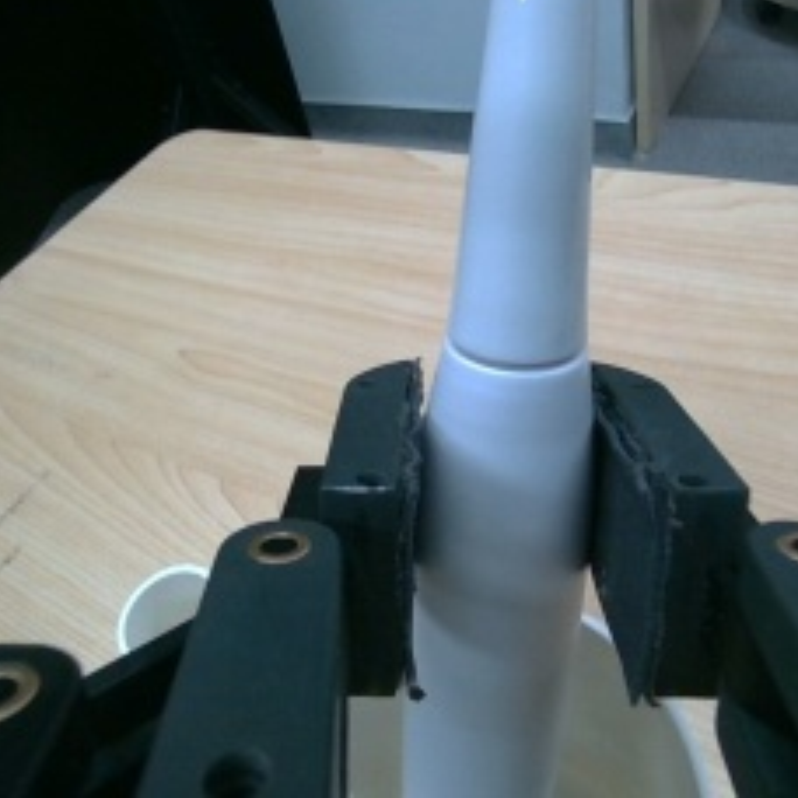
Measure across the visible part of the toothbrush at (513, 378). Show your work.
Real span ≈ 1.8 cm
Endpoints: (434, 373), (591, 384)
Span in the image = √((591 − 434)² + (384 − 373)²) = 157 px
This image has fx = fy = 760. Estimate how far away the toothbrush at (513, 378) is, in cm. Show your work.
Depth = focal length × real span ÷ span in the image = 760 × 1.8 ÷ 157 = 8.7 cm
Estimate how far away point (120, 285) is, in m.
0.410
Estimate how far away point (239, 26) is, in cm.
128.3
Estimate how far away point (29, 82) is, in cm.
124.3
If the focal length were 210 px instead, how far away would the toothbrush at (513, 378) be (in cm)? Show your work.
Depth = focal length × real span ÷ span in the image = 210 × 1.8 ÷ 157 = 2.4 cm
